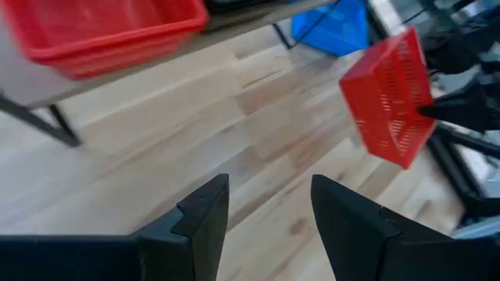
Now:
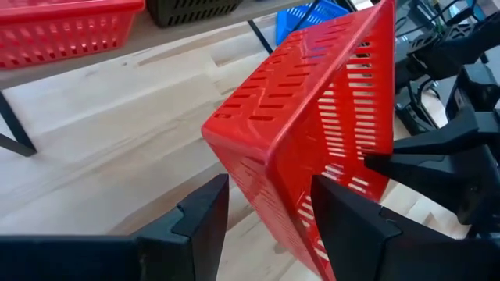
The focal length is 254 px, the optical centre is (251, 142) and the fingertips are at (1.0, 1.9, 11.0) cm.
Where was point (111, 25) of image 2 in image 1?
[172, 41]
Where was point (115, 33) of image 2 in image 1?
[172, 46]
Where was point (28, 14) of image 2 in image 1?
[112, 42]
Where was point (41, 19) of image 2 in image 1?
[121, 44]
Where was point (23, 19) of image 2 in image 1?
[107, 45]
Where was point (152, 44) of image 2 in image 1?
[195, 49]
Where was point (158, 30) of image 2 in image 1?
[202, 37]
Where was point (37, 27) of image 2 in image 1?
[116, 49]
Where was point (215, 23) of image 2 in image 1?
[249, 27]
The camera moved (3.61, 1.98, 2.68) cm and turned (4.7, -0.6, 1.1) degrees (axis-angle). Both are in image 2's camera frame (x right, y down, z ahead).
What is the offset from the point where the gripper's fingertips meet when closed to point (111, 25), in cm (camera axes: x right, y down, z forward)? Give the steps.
In image 1: (172, 41)
Lens distortion: small
Without the rotation = (172, 41) rotated by (-4.7, 0.6, -1.1) degrees = (175, 66)
Disparity in x = 175 - 111 = 64 px
Pixels from centre = 175 - 251 = -76 px
Depth = (focal length · move right - pixels from centre · move ahead) / disparity = (254 · 3.61 - (-76) · 2.68) / 64 = (916.94 - (-203.68)) / 64 = 1120.62 / 64 = 17.5 cm
Right of the camera ≈ -9.8 cm
Down from the camera ≈ -8.2 cm
Offset = (right, down, depth) - fingertips = (-9.8, -8.2, 17.5) - (1.0, 1.9, 11.0) = (-10.8, -10.1, 6.5) cm
Between the fingers? no
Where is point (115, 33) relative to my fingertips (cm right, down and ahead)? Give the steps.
In image 1: (172, 46)
Lens distortion: small
Without the rotation = (172, 46) rotated by (-4.7, 0.6, -1.1) degrees = (175, 71)
Disparity in x = 175 - 115 = 60 px
Pixels from centre = 175 - 251 = -76 px
Depth = (focal length · move right - pixels from centre · move ahead) / disparity = (254 · 3.61 - (-76) · 2.68) / 60 = (916.94 - (-203.68)) / 60 = 1120.62 / 60 = 18.7 cm
Right of the camera ≈ -10.2 cm
Down from the camera ≈ -8.1 cm
Offset = (right, down, depth) - fingertips = (-10.2, -8.1, 18.7) - (1.0, 1.9, 11.0) = (-11.2, -10.0, 7.7) cm
Between the fingers? no
